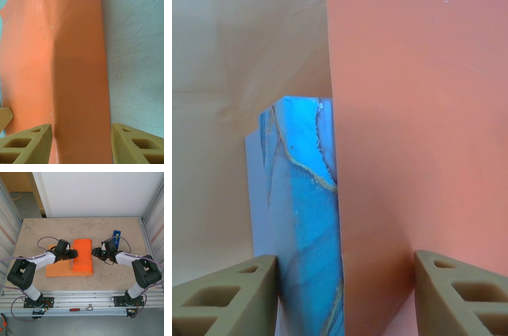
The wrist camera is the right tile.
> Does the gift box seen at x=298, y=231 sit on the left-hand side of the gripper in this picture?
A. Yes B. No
A
